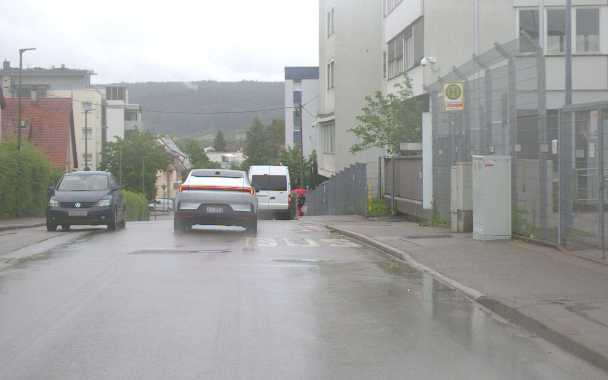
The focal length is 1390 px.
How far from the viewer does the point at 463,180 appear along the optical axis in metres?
29.7

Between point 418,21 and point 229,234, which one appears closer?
point 229,234

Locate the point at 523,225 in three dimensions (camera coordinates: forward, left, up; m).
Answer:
(24.93, -3.93, -0.63)

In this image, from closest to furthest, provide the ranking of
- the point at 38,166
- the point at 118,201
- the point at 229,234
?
the point at 229,234, the point at 118,201, the point at 38,166

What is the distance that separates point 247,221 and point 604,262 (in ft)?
45.7

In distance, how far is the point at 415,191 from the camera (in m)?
51.4

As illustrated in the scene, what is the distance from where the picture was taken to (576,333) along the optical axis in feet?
38.5

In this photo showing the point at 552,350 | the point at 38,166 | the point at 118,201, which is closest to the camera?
the point at 552,350

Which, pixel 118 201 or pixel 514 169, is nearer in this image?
pixel 514 169

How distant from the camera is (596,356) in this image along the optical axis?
10.7 m

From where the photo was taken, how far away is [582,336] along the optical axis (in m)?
11.4

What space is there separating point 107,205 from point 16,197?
12895mm

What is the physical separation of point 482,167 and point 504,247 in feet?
18.2

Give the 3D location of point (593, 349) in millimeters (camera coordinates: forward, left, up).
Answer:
(10791, -2243, -1226)

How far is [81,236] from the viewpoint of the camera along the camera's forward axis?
35157 mm

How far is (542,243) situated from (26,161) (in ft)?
94.0

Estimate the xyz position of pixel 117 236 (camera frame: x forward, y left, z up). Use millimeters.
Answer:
(35703, 4783, -1196)

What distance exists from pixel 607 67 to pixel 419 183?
988 cm

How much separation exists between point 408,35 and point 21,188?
28491 mm

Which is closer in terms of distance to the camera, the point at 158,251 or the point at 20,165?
the point at 158,251

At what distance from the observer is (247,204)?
31.9 metres

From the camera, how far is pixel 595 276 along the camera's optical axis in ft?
57.4

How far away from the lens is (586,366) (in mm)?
10660
